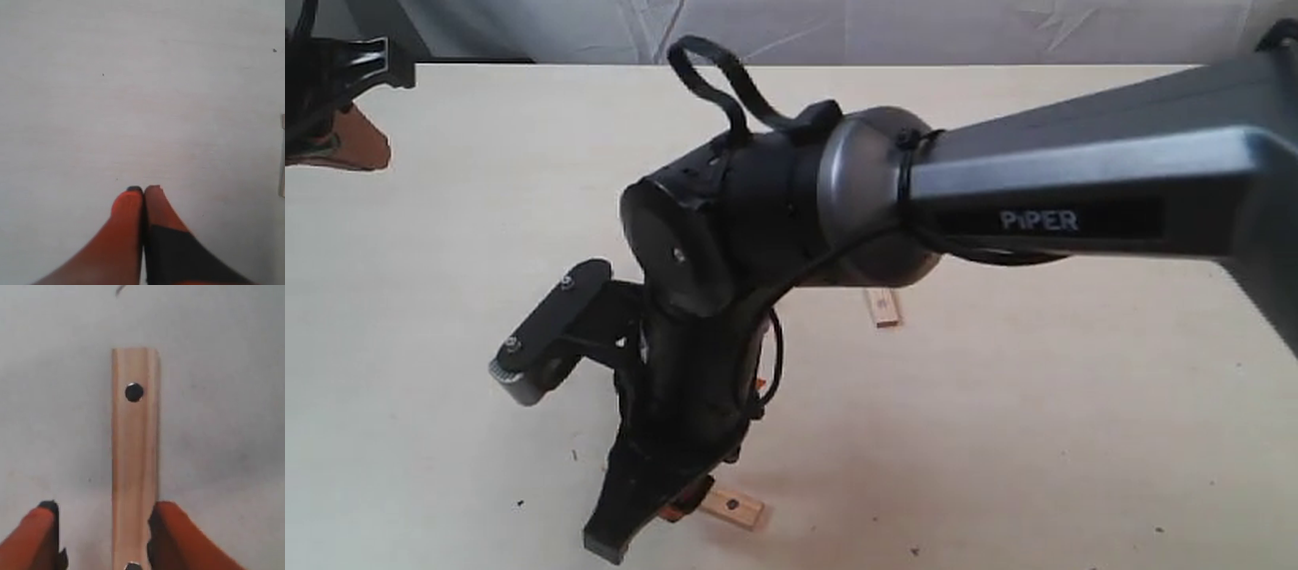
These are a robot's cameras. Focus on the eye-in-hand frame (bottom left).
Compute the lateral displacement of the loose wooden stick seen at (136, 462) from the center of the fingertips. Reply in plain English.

The sideways correction needed to align the end effector with the loose wooden stick seen at (136, 462) is 1.2 cm to the right.

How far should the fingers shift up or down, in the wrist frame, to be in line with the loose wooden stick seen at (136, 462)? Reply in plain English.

The vertical component of the loose wooden stick seen at (136, 462)'s offset from the gripper axis, in the wrist image, is 0.8 cm up.

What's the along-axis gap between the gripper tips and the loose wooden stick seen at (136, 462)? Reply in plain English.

The gripper's remaining advance to be level with the loose wooden stick seen at (136, 462) is 3.3 cm.

